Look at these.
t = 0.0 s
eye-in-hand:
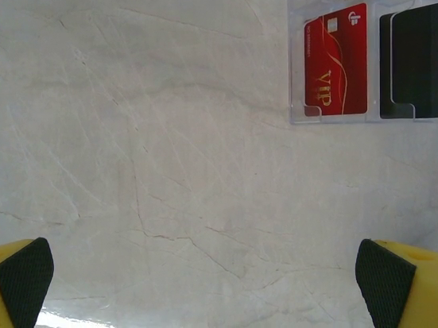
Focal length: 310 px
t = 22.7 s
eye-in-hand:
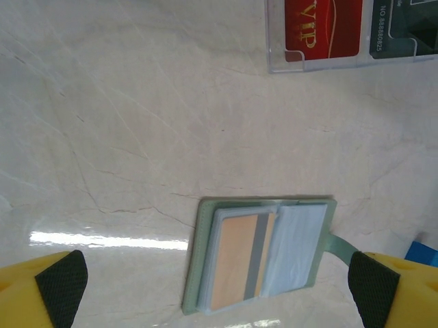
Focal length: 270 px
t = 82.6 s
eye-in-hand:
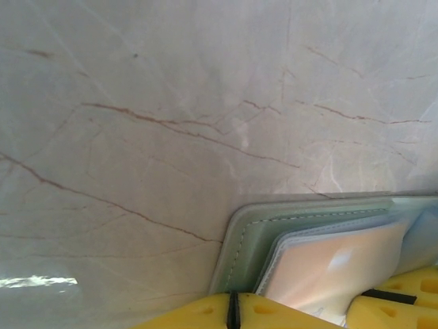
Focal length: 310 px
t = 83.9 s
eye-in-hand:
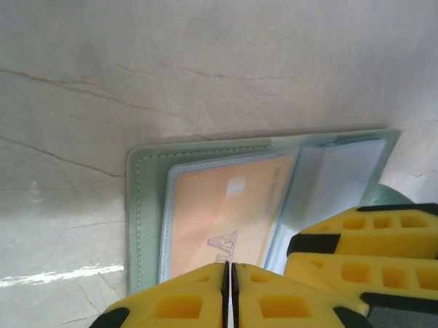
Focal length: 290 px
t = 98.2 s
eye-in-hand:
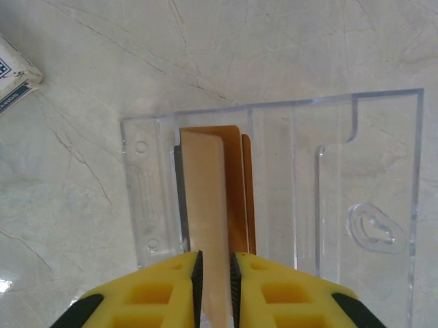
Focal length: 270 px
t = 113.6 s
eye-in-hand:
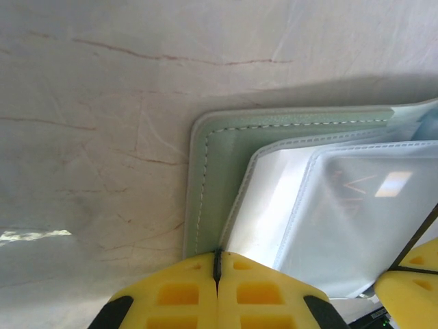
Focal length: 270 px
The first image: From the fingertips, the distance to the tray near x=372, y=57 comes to 22.6 centimeters.
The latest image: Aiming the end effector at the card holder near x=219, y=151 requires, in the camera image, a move up.
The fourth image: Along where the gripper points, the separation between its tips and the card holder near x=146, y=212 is 2.2 centimeters.
